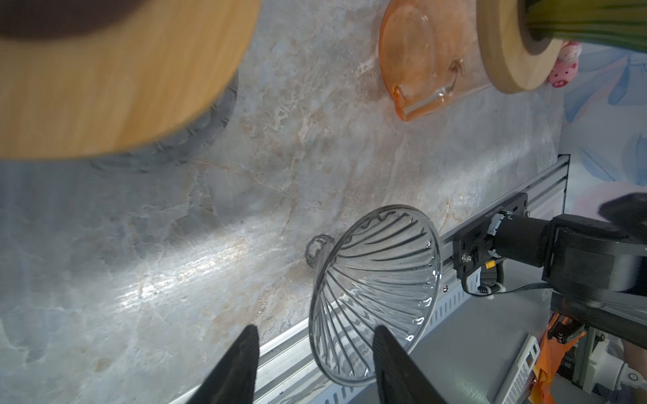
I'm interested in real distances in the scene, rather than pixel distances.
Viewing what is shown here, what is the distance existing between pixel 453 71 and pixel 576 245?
0.261 metres

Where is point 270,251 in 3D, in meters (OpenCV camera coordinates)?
(-0.039, 0.034, 0.188)

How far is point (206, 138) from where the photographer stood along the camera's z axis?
15.2 cm

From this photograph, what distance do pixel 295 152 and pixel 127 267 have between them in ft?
0.441

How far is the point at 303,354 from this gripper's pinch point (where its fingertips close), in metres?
0.155

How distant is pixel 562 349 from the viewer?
2.141 ft

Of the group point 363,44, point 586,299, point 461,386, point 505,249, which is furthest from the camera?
point 461,386

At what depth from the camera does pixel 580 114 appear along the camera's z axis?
0.454 meters

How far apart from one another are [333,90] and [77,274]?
21.0 centimetres

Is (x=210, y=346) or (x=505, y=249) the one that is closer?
(x=210, y=346)

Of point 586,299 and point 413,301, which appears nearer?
point 413,301

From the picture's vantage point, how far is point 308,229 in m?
0.203

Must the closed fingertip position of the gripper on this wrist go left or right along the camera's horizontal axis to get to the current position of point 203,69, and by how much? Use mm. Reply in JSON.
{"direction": "left", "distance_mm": 28}

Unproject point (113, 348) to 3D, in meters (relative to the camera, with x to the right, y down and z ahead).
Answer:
(-0.133, 0.086, 0.147)

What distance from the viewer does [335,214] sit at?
0.214 m

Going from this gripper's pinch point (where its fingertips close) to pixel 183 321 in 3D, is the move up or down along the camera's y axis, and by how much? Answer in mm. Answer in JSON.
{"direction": "down", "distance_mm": 27}

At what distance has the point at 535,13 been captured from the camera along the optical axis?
0.133 m

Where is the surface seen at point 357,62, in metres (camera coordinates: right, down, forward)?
(0.034, -0.119, 0.199)

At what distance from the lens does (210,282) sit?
169 millimetres

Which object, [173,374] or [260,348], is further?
[260,348]

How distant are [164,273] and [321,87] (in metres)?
0.175

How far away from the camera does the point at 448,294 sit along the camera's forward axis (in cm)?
33.0

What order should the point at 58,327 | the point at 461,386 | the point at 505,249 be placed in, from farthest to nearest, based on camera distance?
the point at 461,386, the point at 505,249, the point at 58,327

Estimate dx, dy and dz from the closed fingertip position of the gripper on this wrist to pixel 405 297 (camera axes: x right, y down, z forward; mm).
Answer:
(69, 15, 83)

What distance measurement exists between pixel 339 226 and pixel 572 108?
59.0cm

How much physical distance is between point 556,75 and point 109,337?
2.032 feet

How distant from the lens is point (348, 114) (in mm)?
203
